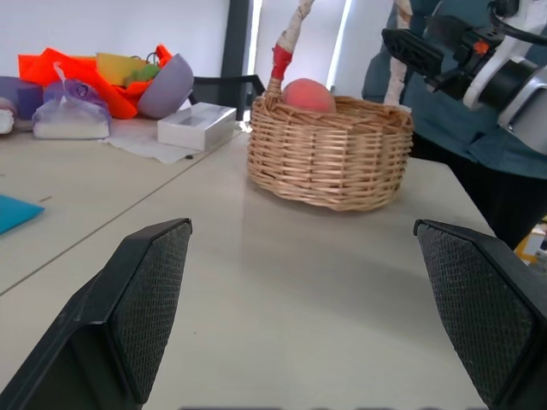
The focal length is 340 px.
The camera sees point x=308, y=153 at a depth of 35.3 cm.
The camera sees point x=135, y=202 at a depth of 34.3 cm.
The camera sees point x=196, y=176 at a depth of 42.8 cm.
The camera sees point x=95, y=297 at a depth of 6.1 cm.
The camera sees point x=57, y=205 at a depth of 31.8 cm.
